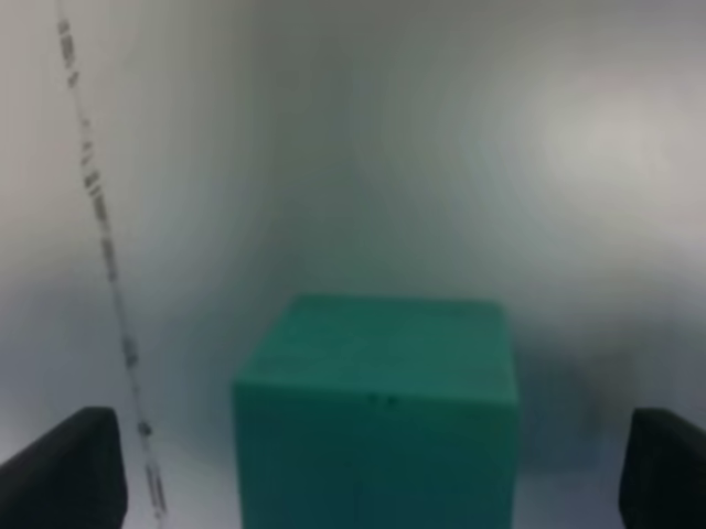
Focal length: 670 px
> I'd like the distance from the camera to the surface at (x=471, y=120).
It's about 4.7 in away.
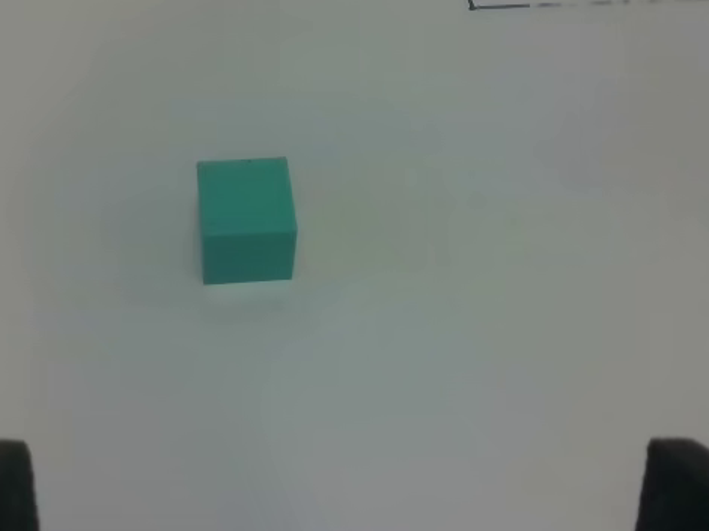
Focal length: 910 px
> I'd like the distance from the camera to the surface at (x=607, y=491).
It's about 14.5 in away.
